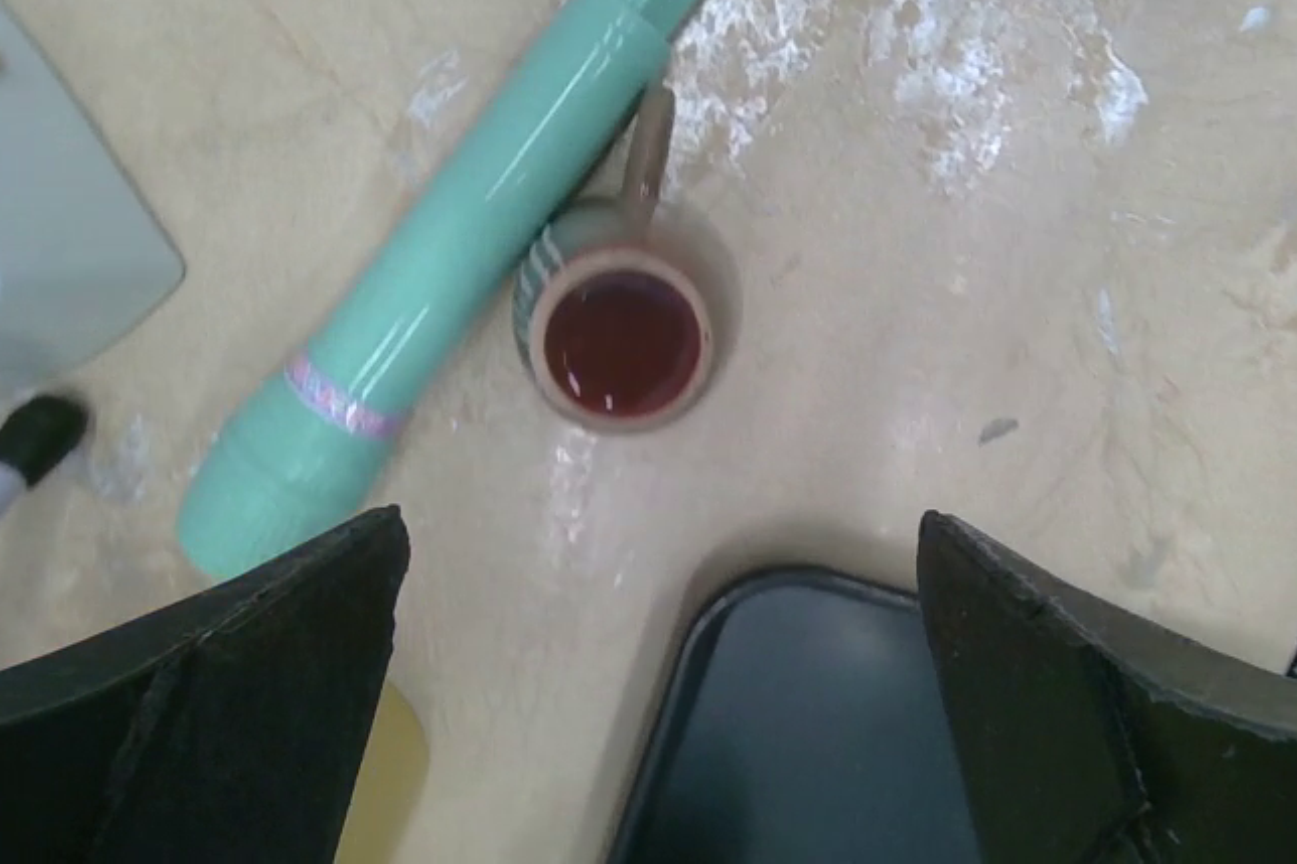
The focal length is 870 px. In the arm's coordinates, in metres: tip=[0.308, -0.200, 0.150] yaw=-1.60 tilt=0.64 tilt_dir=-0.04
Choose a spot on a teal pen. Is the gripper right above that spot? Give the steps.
Teal pen: pixel (289, 472)
Going straight down, the gripper lands at: (676, 379)
Offset right in the picture ≈ -0.107 m
Offset up in the picture ≈ -0.018 m
Picture right, in the arm's axes = (cos(yaw), sin(yaw)) = (cos(-1.60), sin(-1.60)) = (-0.029, -1.000)
Picture up, in the arm's axes = (-sin(yaw), cos(yaw)) = (1.000, -0.029)
Move = offset right × picture right + offset up × picture up = -0.107 × (-0.029, -1.000) + (-0.018) × (1.000, -0.029) = (-0.015, 0.108) m
Target = tip + move = (0.308, -0.200) + (-0.015, 0.108) = (0.293, -0.092) m
Distance to move = √((-0.015)² + 0.108²) = 0.109 m
Lined up (within 0.02 m)? 0.109 ≥ 0.02, so no
